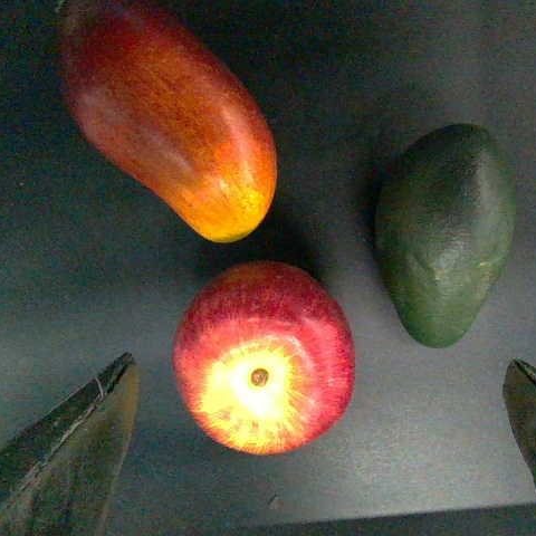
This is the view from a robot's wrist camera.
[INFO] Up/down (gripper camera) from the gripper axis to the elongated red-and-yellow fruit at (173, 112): Up.
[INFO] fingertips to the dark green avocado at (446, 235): 0.097 meters.
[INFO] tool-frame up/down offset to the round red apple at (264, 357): Down by 0.040 meters.
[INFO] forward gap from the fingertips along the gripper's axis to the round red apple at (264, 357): 0.051 meters.
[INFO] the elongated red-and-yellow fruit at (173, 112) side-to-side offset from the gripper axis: Left by 0.051 meters.
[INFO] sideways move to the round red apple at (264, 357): Left by 0.015 meters.
